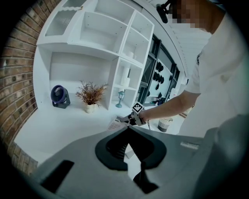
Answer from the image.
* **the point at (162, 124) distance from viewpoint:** 54.9 inches
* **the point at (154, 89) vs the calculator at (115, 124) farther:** The point at (154, 89)
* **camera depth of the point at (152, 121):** 73.5 inches
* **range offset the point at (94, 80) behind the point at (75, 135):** 15.7 inches
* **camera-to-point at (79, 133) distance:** 10.0 inches
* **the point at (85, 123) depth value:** 13.1 inches
